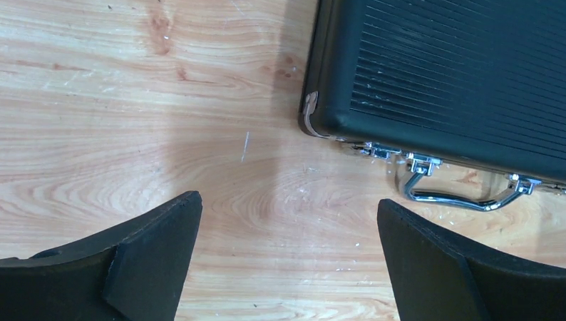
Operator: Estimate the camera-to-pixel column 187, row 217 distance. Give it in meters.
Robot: 0.132
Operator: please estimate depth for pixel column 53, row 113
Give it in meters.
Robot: 0.200
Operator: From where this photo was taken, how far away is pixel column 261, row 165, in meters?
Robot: 0.233
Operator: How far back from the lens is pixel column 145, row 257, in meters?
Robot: 0.094
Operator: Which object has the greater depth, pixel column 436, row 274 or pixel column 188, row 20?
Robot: pixel column 188, row 20
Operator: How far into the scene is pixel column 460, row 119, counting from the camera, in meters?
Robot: 0.200
